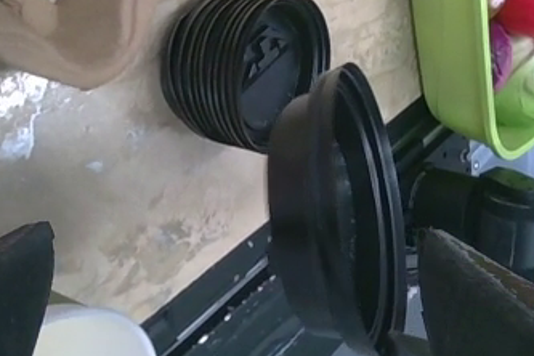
**Question:** I want to know the distance between the gripper fingertips and the black lid at (332,183). Report lengths in centimeters.
**Answer:** 3.0

